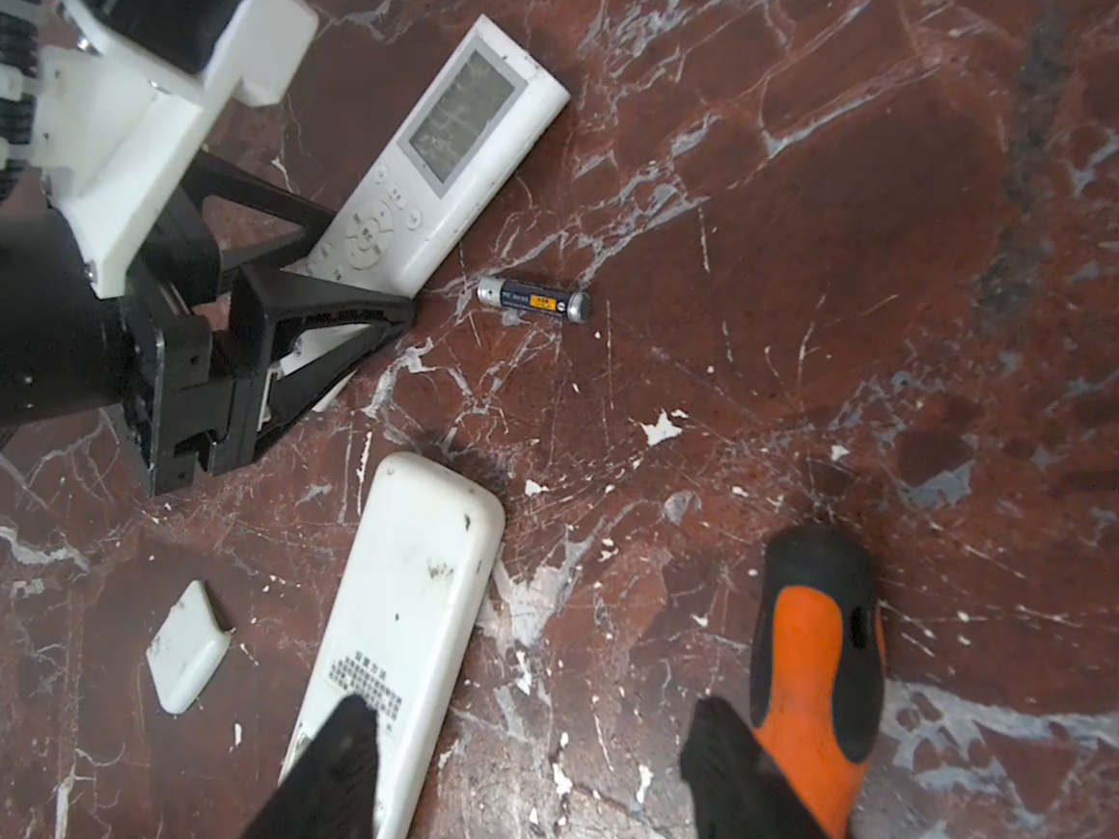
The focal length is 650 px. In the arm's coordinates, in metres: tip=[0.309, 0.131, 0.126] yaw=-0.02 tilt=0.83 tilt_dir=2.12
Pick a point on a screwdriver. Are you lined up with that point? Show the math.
Screwdriver: at (814, 651)
Spot straight below the gripper: (718, 605)
Gap right in the picture ≈ 0.030 m
Gap up in the picture ≈ -0.004 m
Picture right, in the arm's axes = (cos(yaw), sin(yaw)) = (cos(-0.02), sin(-0.02)) = (1.000, -0.020)
Picture up, in the arm's axes = (-sin(yaw), cos(yaw)) = (0.020, 1.000)
Move = gap right × picture right + gap up × picture up = 0.030 × (1.000, -0.020) + (-0.004) × (0.020, 1.000) = (0.030, -0.005) m
Target = tip + move = (0.309, 0.131) + (0.030, -0.005) = (0.339, 0.126) m
Distance to move = √(0.030² + (-0.005)²) = 0.030 m
Lined up (within 0.02 m)? 0.030 ≥ 0.02, so no
